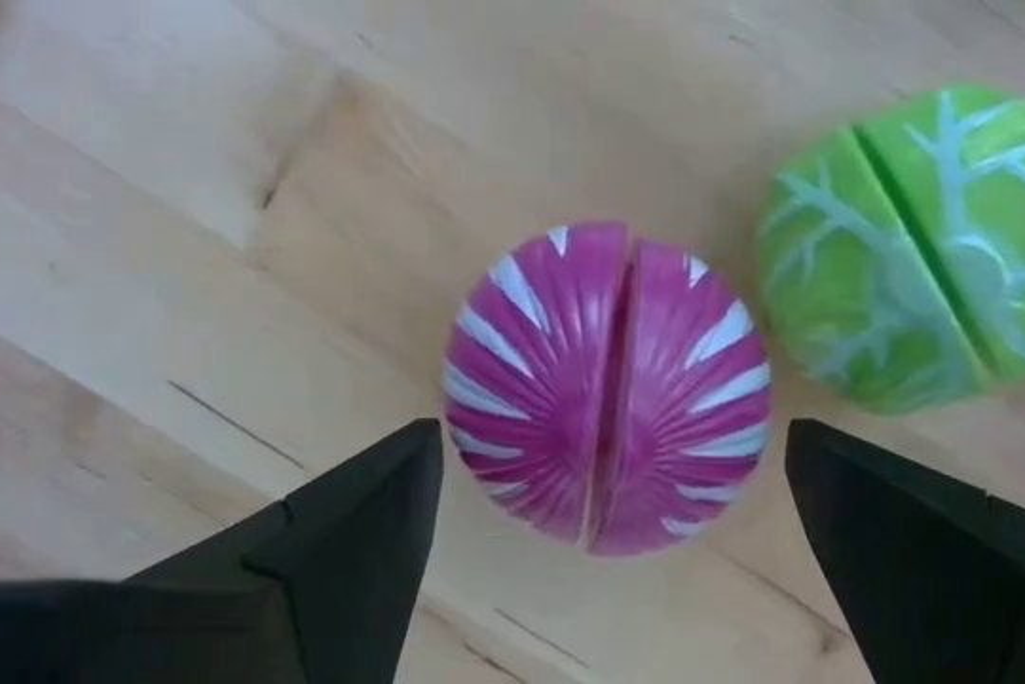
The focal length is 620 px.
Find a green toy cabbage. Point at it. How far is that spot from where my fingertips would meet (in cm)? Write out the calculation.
Where the fingertips would meet: at (636, 449), depth ≈ 10.9 cm
Green toy cabbage: at (948, 247), depth ≈ 8.1 cm
Forward = object depth - fingertip depth = 8.1 - 10.9 = -2.8 cm
Right of the fingertips ≈ 3.9 cm
Down from the fingertips ≈ -3.1 cm
Distance = √(forward² + right² + down²) = √((-2.8)² + 3.9² + (-3.1)²) = 5.7 cm
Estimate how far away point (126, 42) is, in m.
0.12
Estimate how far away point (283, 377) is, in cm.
13.0
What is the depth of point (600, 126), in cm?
11.7
